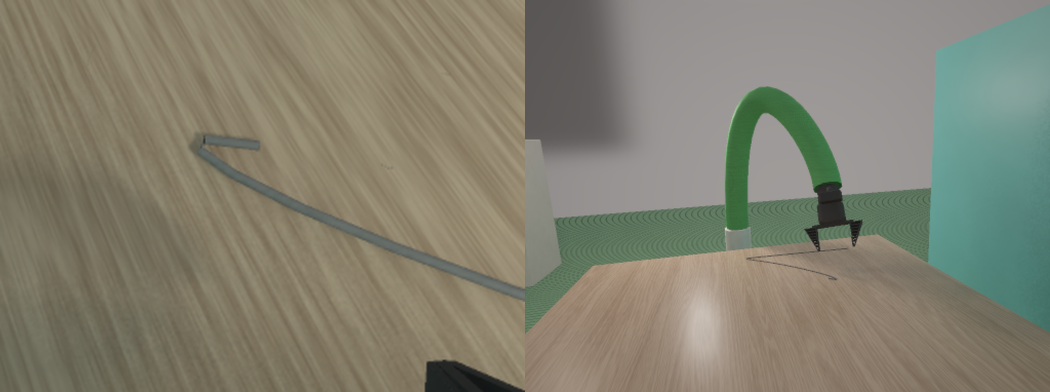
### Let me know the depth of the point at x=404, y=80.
The point at x=404, y=80 lies at roughly 7.3in from the camera.

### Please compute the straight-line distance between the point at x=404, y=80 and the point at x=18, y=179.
Going straight from the point at x=404, y=80 to the point at x=18, y=179 covers 4.9in.

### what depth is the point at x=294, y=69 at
Along the camera's viewing axis, the point at x=294, y=69 is 7.3in out.

